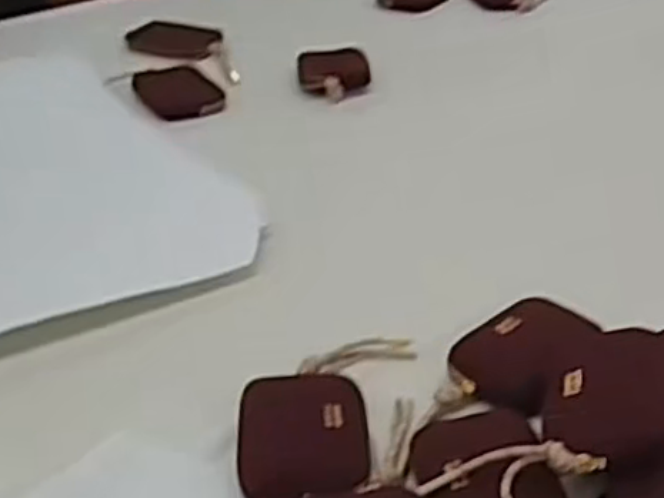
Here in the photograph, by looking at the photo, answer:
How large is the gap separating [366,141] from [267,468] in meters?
0.517

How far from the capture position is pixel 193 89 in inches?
44.86

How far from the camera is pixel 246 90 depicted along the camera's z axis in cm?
113.8

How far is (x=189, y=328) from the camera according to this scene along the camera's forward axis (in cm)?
65.4

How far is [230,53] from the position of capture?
1.223m

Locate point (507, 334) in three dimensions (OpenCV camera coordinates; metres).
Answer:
(0.127, 0.062, 0.671)

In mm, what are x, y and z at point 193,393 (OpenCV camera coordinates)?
(-91, 96, 630)

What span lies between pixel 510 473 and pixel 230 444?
0.183 m

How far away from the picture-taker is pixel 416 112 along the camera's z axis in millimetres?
1117

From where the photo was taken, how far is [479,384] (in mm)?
647

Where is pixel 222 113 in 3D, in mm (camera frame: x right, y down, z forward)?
(-120, -148, 1099)

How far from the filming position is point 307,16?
133.3 centimetres

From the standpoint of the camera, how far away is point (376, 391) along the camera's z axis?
0.666m

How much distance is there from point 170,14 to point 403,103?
39.2 cm

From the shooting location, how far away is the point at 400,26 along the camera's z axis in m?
1.318

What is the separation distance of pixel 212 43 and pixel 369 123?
29.7 cm
